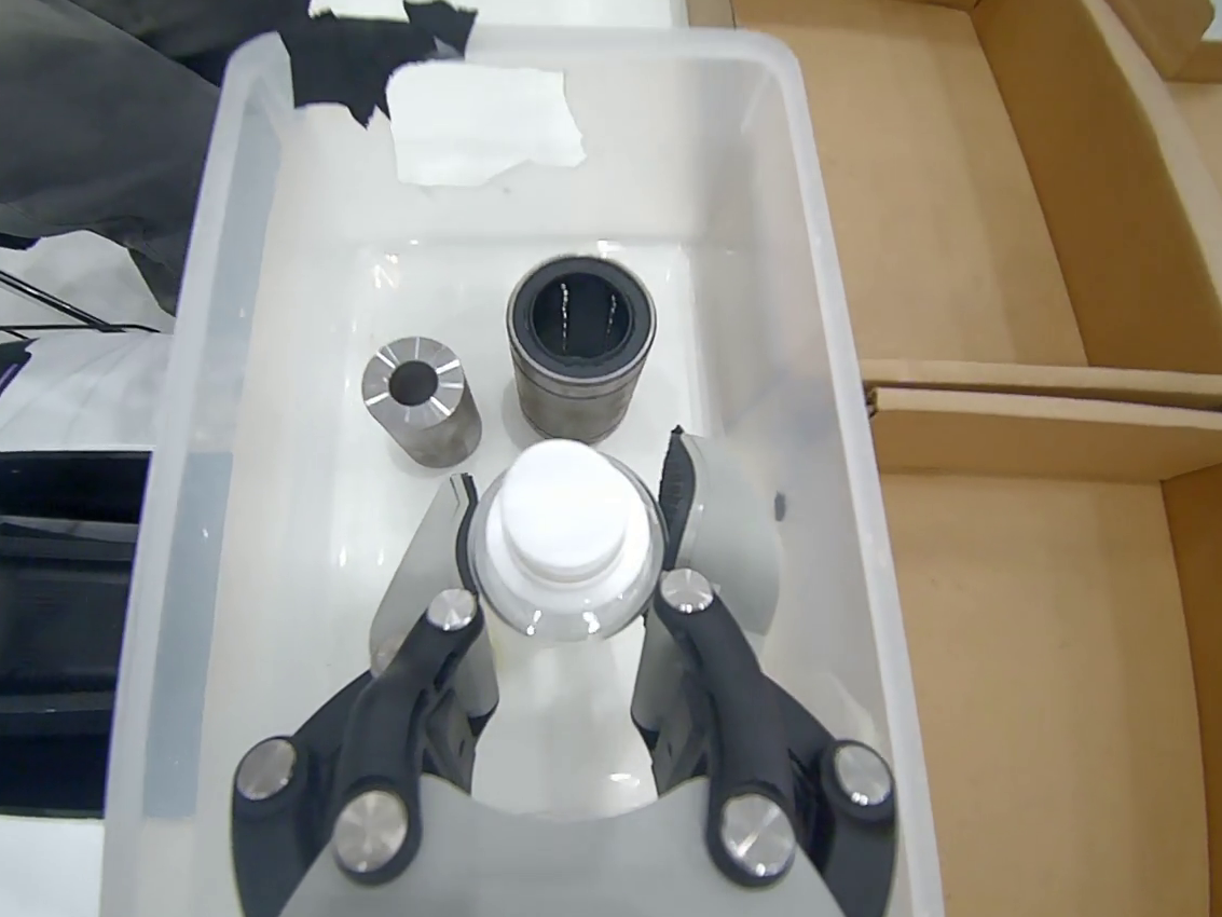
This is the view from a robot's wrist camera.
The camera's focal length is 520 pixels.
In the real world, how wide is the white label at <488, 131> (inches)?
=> Approximately 1.7 inches.
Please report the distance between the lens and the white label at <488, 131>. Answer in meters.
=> Roughly 0.204 meters from the viewpoint.
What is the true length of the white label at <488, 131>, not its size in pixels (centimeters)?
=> Around 7.1 centimeters long.
